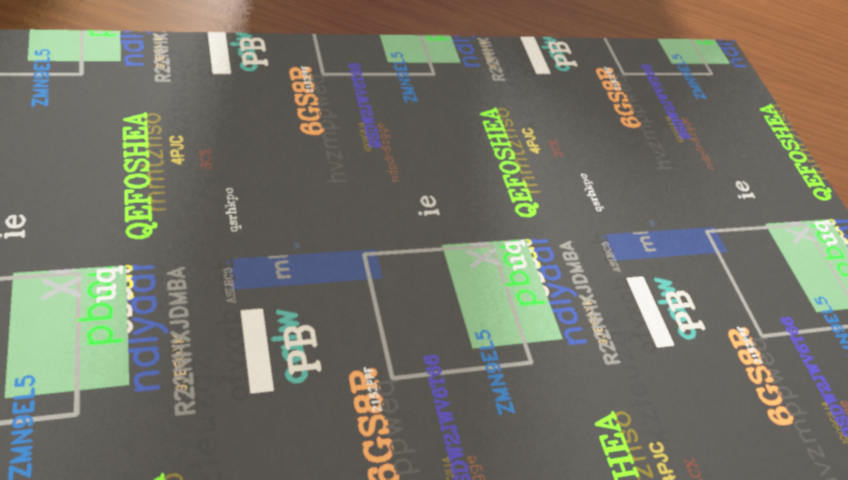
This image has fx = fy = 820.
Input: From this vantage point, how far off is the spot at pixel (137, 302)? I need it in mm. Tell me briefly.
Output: About 171 millimetres from the camera.
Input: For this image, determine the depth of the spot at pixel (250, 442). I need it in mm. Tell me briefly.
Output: 158 millimetres.
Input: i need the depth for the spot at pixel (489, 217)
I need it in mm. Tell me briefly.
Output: About 205 millimetres from the camera.
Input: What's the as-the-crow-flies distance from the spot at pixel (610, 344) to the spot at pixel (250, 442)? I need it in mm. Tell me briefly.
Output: Roughly 84 millimetres in a straight line.
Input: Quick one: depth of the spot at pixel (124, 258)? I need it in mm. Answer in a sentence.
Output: It's 177 millimetres away.
